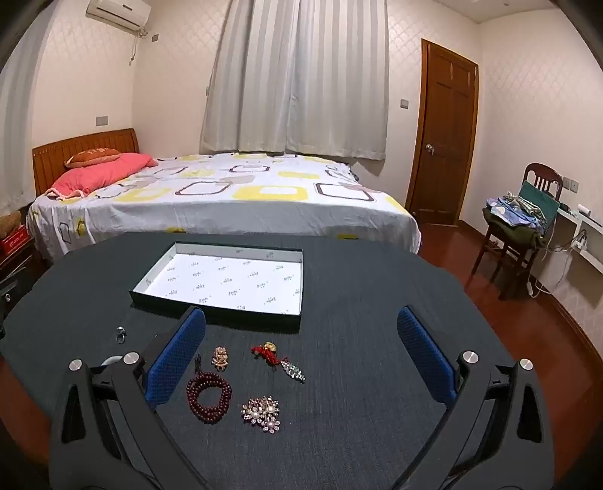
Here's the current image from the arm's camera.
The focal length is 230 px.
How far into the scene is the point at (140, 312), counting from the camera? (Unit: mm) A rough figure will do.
344 millimeters
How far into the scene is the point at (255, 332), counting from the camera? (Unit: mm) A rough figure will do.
347 millimeters
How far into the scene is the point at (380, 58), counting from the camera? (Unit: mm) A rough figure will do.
1511 millimeters
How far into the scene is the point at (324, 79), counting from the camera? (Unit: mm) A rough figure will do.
1612 millimeters
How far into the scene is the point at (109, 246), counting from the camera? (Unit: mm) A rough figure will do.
556 millimeters
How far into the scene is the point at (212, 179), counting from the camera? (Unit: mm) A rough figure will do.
1039 millimeters
